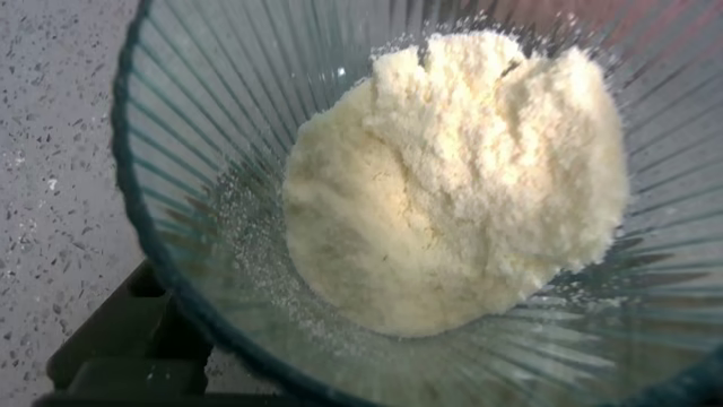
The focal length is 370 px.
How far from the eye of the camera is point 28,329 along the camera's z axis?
0.460 ft

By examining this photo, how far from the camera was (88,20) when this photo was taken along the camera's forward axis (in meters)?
0.19

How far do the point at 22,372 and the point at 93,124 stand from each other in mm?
105

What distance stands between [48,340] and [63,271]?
26mm

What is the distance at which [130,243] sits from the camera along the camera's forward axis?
14.9 centimetres

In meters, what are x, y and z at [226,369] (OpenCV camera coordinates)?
(-0.047, 0.061, 0.133)

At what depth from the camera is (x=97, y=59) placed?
7.09 inches

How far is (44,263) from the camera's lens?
0.15 metres

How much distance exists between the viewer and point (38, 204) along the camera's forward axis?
157 mm

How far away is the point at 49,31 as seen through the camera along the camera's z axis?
187mm

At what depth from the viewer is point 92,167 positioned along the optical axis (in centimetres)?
16.1

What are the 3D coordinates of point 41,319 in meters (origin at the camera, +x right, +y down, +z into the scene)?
(-0.122, 0.046, 0.141)

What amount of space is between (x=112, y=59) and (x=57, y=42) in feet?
0.11

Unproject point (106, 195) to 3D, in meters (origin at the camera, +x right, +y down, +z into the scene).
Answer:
(-0.107, -0.003, 0.157)

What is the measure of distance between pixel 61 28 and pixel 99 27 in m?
0.02

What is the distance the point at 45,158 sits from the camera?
0.16m

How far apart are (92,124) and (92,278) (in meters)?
0.07
